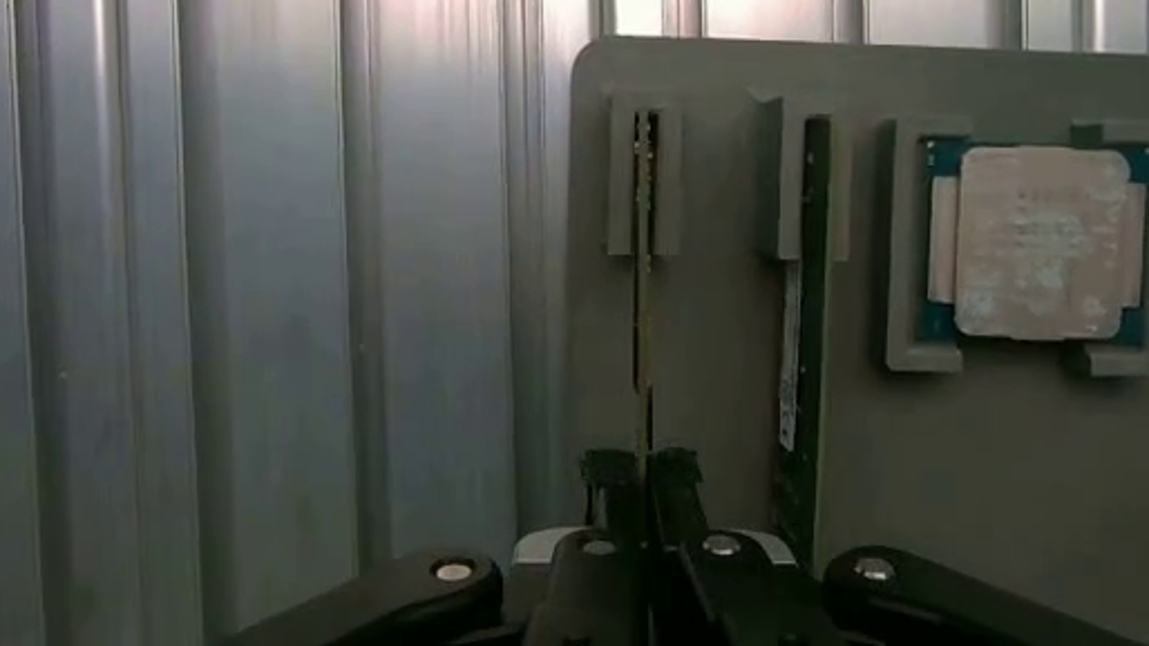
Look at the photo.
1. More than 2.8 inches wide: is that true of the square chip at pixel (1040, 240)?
no
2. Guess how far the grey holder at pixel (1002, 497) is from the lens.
8.3 inches
